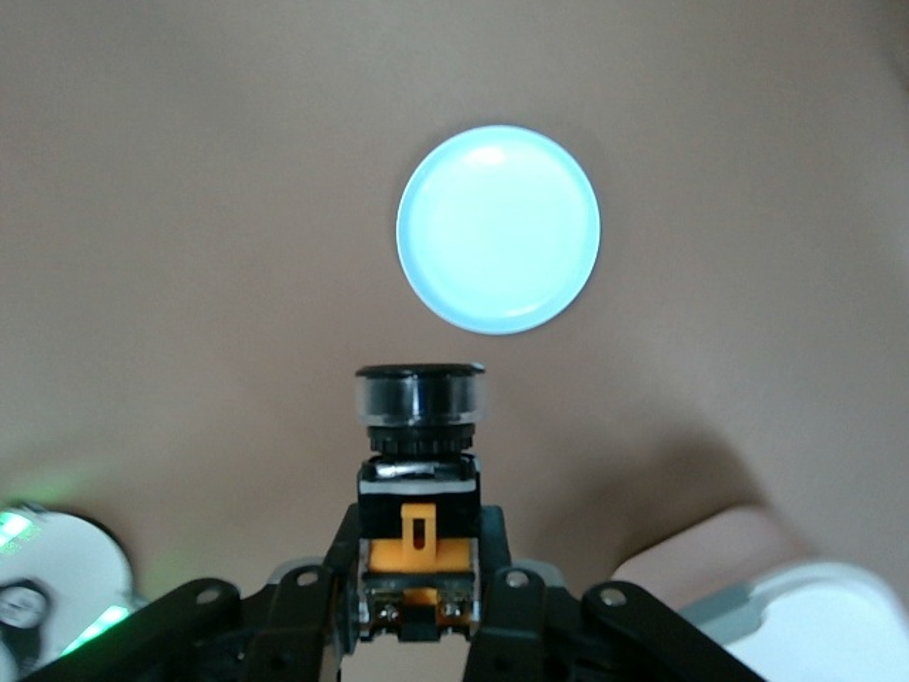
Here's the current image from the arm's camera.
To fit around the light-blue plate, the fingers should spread 7.3 inches.
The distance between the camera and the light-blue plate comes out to 20.1 inches.
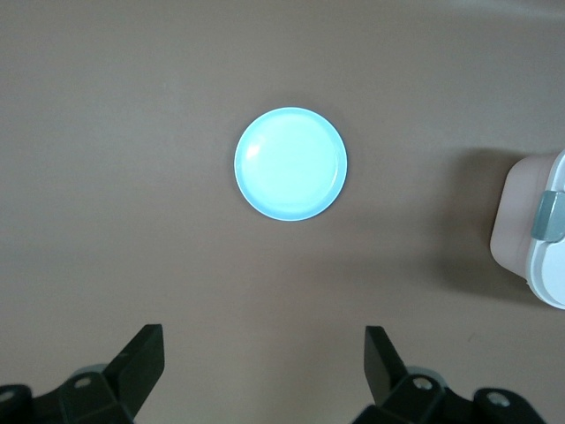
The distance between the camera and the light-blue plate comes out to 22.7 inches.
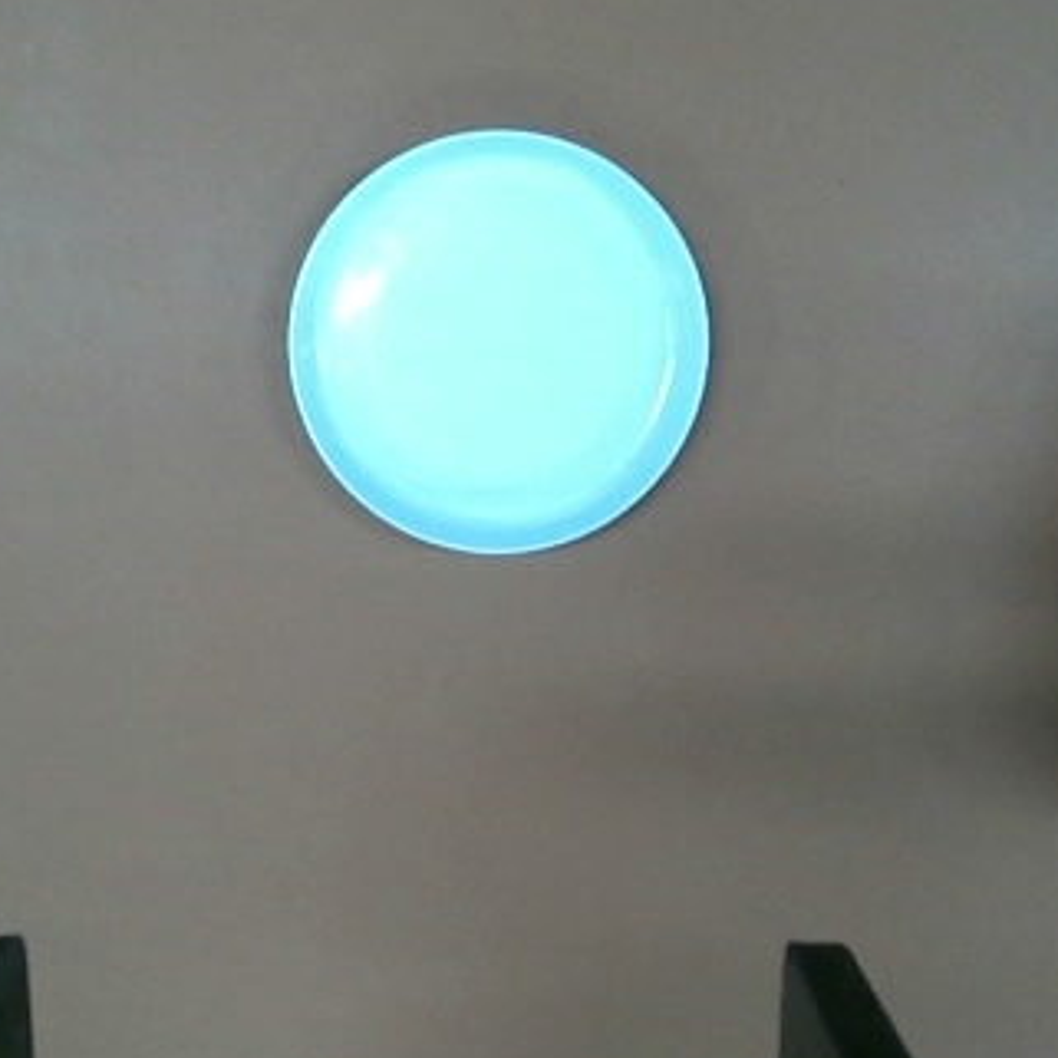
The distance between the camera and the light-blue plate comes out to 22.7 inches.
